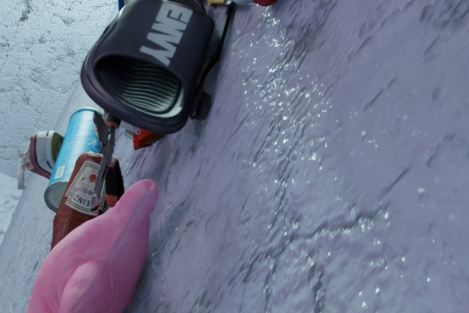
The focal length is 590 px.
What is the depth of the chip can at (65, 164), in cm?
98.0
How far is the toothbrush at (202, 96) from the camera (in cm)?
55.4
